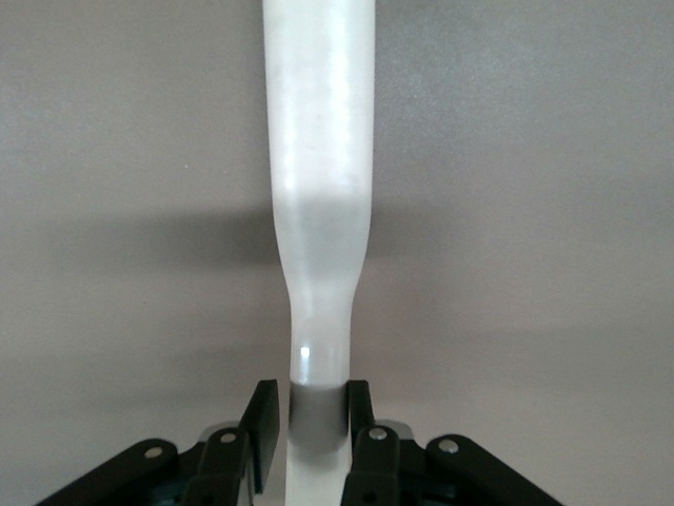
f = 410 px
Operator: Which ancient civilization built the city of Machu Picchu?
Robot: The Inca civilization built Machu Picchu in the 15th century.
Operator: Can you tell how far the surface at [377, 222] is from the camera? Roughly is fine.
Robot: ~205 mm
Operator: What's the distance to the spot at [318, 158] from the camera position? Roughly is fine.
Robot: ~151 mm
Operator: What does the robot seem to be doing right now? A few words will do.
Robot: Gripping a white object
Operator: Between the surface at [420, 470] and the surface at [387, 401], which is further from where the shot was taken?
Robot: the surface at [387, 401]
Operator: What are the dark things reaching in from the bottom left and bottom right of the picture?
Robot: They are the black jointed fingers of a gripper.
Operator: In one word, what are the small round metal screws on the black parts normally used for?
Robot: Fastening
